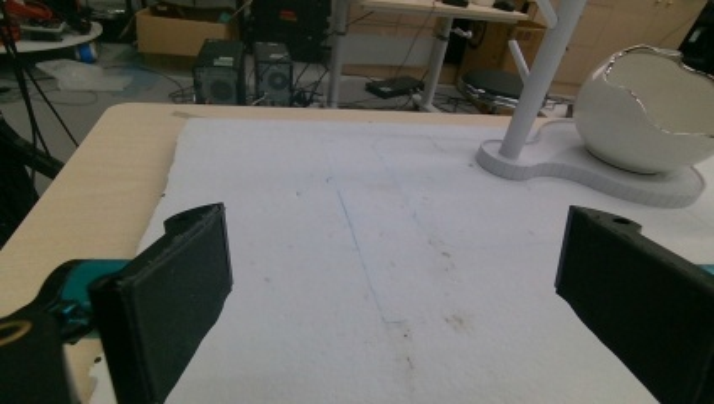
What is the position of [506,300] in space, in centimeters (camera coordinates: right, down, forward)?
(9.2, 6.2, 22.4)

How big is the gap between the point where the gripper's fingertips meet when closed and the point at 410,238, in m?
0.15

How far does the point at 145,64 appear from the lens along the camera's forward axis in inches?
89.56

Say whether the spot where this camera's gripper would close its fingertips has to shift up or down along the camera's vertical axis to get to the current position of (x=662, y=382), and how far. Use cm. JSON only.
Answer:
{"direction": "down", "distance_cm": 2.7}

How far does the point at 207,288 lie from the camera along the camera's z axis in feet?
0.26

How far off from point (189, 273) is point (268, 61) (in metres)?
1.59

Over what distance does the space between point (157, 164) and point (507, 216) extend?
0.31 meters

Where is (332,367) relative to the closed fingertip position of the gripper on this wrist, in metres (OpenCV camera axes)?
(-0.022, 0.074, 0.062)

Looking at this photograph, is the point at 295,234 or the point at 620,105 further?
the point at 620,105

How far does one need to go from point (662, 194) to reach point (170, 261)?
1.393 feet

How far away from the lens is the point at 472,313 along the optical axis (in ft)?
0.70

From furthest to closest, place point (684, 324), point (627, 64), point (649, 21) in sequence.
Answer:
point (649, 21) > point (627, 64) > point (684, 324)

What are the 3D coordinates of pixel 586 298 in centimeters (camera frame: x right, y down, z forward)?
(5.6, 2.4, 8.7)

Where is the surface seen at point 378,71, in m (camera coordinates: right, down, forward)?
(0.145, -0.845, 2.392)

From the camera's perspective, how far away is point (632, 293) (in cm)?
7.3

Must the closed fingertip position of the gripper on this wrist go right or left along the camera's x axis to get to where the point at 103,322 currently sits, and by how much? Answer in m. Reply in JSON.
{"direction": "left", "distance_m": 0.049}

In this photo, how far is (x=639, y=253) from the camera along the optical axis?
0.07 metres

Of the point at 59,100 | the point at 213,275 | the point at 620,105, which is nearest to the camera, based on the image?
the point at 213,275

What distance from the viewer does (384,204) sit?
289mm

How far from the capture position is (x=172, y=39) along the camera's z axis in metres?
2.15

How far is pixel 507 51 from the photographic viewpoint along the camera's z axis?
6.716 feet

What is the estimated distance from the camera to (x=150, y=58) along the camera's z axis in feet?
7.80

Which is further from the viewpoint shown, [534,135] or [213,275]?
[534,135]

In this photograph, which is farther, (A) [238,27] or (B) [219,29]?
(A) [238,27]

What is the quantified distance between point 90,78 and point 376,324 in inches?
95.49

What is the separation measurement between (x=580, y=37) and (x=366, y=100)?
66.91 inches

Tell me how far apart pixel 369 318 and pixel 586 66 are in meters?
3.26
